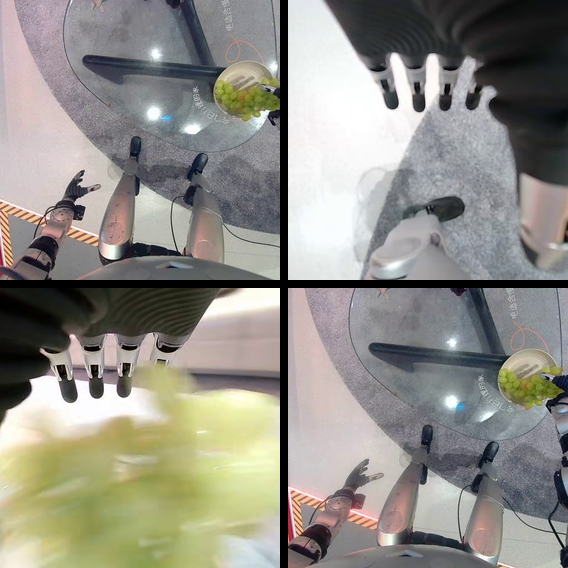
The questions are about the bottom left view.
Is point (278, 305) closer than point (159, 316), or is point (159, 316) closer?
point (159, 316)

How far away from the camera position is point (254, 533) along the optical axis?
0.123 meters

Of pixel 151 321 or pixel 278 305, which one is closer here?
pixel 151 321

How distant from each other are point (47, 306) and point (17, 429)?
9.50 inches

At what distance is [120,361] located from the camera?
0.134m

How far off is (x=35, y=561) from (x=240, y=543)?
124 millimetres

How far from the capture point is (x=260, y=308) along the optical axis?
2.808 feet

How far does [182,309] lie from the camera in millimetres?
68

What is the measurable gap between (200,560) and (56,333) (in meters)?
0.127

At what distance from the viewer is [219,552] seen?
11.3cm

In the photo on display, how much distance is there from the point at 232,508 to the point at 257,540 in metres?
0.021

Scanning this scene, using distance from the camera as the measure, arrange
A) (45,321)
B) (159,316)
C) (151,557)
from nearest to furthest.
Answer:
(45,321), (159,316), (151,557)

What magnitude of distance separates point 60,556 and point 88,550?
18mm

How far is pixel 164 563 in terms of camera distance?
109mm

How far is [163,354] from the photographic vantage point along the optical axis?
150 millimetres

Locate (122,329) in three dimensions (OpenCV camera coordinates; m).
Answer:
(-0.006, -0.035, 0.071)

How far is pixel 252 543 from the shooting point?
4.66 inches

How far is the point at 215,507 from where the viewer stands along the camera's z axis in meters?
0.136

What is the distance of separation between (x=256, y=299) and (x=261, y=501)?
97.4cm

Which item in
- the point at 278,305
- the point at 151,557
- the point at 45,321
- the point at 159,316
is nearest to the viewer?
the point at 45,321

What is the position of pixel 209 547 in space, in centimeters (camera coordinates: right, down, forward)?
(4.0, 6.9, 11.5)

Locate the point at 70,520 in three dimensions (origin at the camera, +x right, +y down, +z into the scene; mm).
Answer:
(-51, 68, 131)

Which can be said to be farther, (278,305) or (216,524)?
(278,305)
